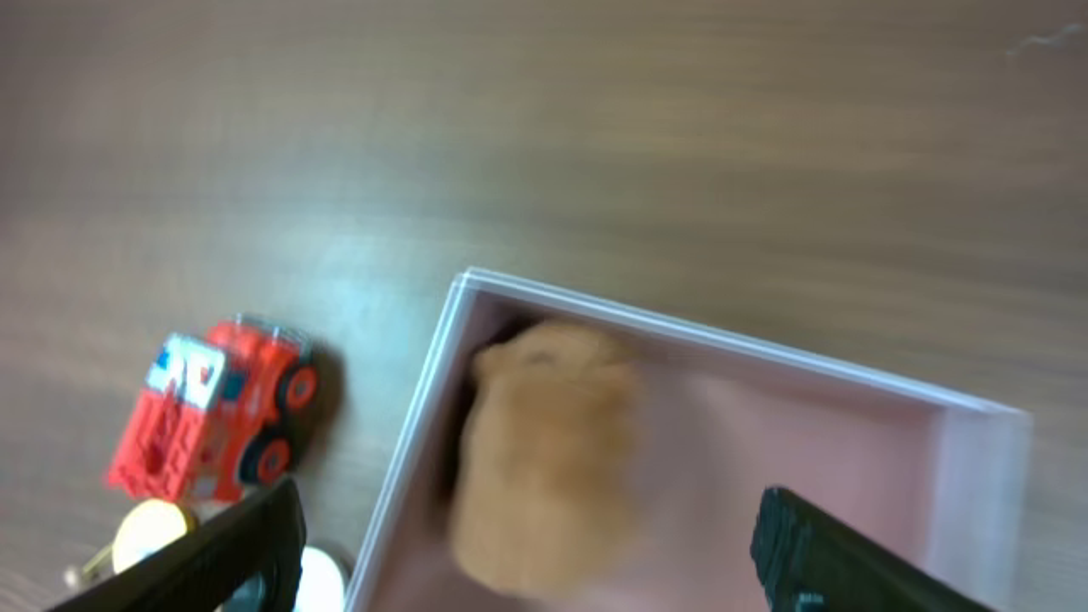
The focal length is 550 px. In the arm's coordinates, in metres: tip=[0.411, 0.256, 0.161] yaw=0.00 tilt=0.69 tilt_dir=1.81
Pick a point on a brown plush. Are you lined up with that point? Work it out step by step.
Brown plush: pixel (541, 527)
Spot straight below the gripper: (596, 471)
Gap right in the picture ≈ -0.018 m
Gap up in the picture ≈ -0.018 m
Picture right, in the arm's axes = (cos(yaw), sin(yaw)) = (cos(0.00), sin(0.00)) = (1.000, 0.000)
Picture up, in the arm's axes = (-sin(yaw), cos(yaw)) = (0.000, 1.000)
Move = gap right * picture right + gap up * picture up = -0.018 * (1.000, 0.000) + (-0.018) * (0.000, 1.000) = (-0.018, -0.018) m
New position = tip + move = (0.411, 0.256) + (-0.018, -0.018) = (0.393, 0.238) m
Length of the move = sqrt((-0.018)^2 + (-0.018)^2) = 0.025 m
Lined up (within 0.02 m)? 0.025 >= 0.02, so no
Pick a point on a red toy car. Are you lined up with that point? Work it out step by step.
Red toy car: pixel (228, 393)
Spot straight below the gripper: (596, 471)
Gap right in the picture ≈ -0.174 m
Gap up in the picture ≈ 0.031 m
Picture right, in the arm's axes = (cos(yaw), sin(yaw)) = (cos(0.00), sin(0.00)) = (1.000, 0.000)
Picture up, in the arm's axes = (-sin(yaw), cos(yaw)) = (0.000, 1.000)
Move = gap right * picture right + gap up * picture up = -0.174 * (1.000, 0.000) + 0.031 * (0.000, 1.000) = (-0.174, 0.031) m
New position = tip + move = (0.411, 0.256) + (-0.174, 0.031) = (0.237, 0.287) m
Length of the move = sqrt((-0.174)^2 + 0.031^2) = 0.177 m
Lined up (within 0.02 m)? 0.177 >= 0.02, so no
